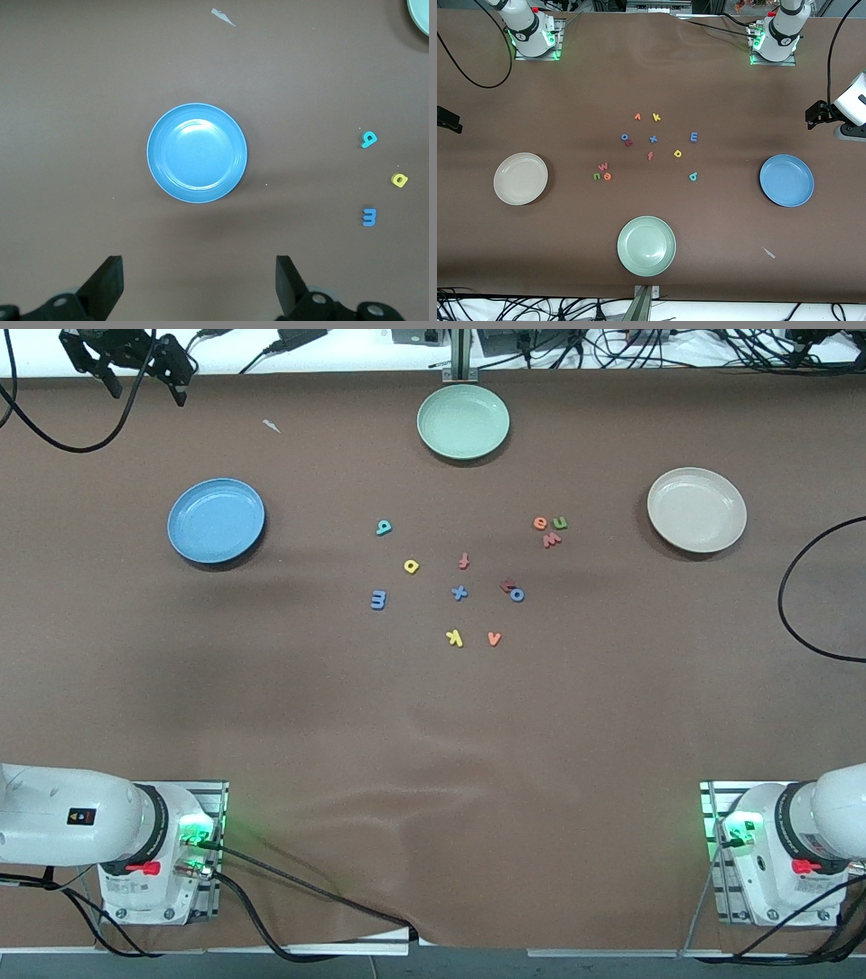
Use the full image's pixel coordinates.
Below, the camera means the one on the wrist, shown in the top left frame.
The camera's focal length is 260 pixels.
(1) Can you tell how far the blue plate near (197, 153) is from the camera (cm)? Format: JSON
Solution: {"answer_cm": 52.6}
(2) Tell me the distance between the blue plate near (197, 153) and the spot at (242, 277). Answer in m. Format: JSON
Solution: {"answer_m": 0.287}
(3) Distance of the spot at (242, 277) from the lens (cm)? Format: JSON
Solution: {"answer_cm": 56.3}
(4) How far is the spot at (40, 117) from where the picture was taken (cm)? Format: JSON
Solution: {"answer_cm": 53.9}
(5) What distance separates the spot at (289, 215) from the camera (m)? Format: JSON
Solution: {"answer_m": 0.539}
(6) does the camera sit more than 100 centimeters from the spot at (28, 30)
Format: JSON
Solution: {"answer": false}
